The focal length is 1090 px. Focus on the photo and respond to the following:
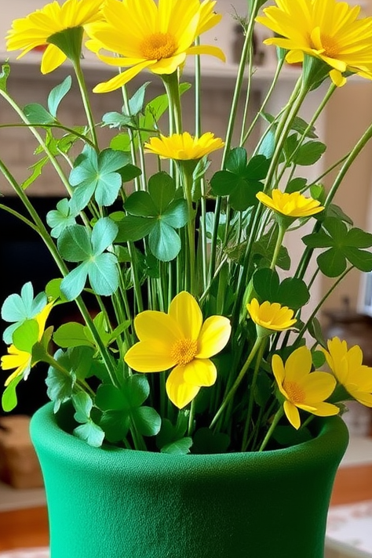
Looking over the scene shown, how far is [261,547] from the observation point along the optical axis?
29.1 inches

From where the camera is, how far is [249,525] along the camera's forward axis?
28.6 inches

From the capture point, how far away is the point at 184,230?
740mm

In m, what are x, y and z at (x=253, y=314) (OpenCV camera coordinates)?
(0.04, 0.02, 0.68)

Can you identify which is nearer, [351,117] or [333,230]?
[333,230]

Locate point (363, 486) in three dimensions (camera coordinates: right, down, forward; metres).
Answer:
(0.56, 0.65, 3.42)

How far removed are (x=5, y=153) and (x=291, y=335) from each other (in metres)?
3.05

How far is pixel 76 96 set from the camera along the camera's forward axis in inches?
158

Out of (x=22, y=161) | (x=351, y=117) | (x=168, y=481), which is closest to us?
(x=168, y=481)

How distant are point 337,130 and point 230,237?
4.08 meters

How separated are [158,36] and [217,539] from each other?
1.08 ft

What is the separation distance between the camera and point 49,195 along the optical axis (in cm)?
420

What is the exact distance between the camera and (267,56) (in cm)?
451

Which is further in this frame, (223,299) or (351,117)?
(351,117)

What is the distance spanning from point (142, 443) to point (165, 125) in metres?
2.27

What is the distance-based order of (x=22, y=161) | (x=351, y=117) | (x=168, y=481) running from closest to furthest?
(x=168, y=481) < (x=22, y=161) < (x=351, y=117)

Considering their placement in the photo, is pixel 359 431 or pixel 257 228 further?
pixel 359 431

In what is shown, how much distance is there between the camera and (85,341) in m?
0.80

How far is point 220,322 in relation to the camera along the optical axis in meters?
0.69

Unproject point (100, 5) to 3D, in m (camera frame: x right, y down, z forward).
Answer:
(-0.05, -0.18, 0.71)

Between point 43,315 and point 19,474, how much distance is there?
2.72 metres

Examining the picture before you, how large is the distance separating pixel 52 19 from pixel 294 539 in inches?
15.3

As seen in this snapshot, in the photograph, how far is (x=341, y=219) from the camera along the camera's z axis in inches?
30.4
